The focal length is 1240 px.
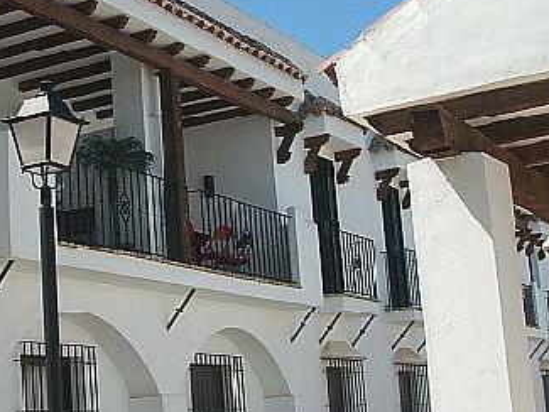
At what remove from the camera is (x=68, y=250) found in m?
11.6

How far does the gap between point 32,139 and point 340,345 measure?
456 inches

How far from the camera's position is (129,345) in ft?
43.6

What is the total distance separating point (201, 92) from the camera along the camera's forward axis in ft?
52.6

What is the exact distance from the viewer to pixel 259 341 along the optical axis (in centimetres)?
1603

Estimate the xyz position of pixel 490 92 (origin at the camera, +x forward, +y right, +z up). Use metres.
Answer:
(6.02, 1.04, 0.55)

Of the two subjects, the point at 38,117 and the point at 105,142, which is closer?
the point at 38,117

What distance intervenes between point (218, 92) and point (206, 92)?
36cm

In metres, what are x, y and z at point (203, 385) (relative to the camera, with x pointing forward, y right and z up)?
(15.66, -0.90, -2.27)

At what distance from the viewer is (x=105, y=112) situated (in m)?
16.2

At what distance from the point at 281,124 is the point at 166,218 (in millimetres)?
3632

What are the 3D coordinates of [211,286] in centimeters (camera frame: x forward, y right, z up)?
(1425, -72, -92)

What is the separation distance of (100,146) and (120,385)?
271cm

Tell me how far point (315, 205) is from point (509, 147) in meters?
12.1

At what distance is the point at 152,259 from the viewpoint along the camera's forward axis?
1309 cm

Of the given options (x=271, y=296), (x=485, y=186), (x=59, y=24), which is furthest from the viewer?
(x=271, y=296)

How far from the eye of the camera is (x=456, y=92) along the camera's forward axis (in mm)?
5972

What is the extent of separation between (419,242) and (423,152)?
0.46 meters

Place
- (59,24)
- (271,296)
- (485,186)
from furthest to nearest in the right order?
(271,296) > (59,24) > (485,186)

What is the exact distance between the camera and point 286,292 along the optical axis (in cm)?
1596

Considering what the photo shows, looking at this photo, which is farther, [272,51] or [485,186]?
[272,51]

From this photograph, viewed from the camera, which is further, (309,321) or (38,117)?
(309,321)

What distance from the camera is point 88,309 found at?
1260cm
